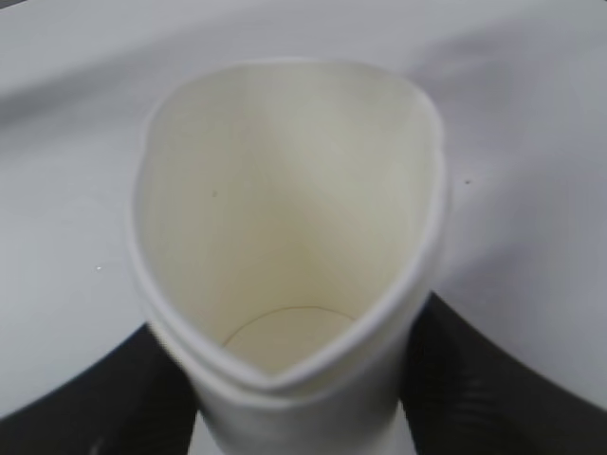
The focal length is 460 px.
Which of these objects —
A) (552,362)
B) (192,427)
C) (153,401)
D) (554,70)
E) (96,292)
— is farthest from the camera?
(554,70)

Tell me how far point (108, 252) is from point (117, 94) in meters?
0.187

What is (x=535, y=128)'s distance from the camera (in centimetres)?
28.5

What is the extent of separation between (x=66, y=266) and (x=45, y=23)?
0.417 meters

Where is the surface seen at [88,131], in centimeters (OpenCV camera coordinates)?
(-17.5, -6.4, 37.8)

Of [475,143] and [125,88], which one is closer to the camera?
[475,143]

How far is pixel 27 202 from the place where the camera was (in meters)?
0.330

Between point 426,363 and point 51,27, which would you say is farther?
point 51,27

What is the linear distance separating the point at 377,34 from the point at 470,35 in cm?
7.6

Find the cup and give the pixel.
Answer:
[284,228]

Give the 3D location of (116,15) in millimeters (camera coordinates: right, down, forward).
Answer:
(-216, -222, 535)

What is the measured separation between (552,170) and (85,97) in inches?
14.73

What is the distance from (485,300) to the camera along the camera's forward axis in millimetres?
213

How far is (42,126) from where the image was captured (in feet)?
1.298

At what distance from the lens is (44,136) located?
1.262 feet

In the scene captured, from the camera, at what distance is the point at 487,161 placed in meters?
0.273

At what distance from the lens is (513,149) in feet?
0.907

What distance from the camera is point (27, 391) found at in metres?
0.225
